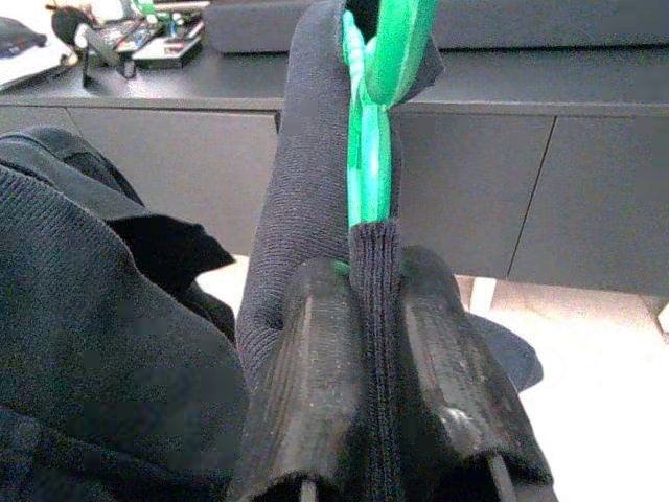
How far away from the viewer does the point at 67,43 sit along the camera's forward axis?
2.720 ft

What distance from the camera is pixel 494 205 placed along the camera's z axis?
2.154 ft

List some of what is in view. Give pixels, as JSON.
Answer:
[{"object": "black garment", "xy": [116, 346]}]

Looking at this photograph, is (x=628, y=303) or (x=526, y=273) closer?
(x=526, y=273)

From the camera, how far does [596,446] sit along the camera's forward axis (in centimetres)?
77.5

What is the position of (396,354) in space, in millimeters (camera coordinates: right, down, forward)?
(10, 17, 69)

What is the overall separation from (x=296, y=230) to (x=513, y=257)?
27.14 inches

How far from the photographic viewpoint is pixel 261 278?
0.372 ft

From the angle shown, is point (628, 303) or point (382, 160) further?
point (628, 303)

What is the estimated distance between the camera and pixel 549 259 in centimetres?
71.3

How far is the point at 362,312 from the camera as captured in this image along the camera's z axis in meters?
0.07

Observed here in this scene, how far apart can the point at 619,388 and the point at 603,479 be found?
0.19 metres

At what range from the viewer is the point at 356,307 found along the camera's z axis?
0.07m

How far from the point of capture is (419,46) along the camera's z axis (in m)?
0.07

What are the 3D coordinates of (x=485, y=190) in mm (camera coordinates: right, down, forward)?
(221, -87, 641)

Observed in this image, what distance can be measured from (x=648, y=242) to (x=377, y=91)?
2.383 ft

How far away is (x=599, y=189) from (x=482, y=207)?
0.16 metres

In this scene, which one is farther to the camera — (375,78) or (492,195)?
(492,195)
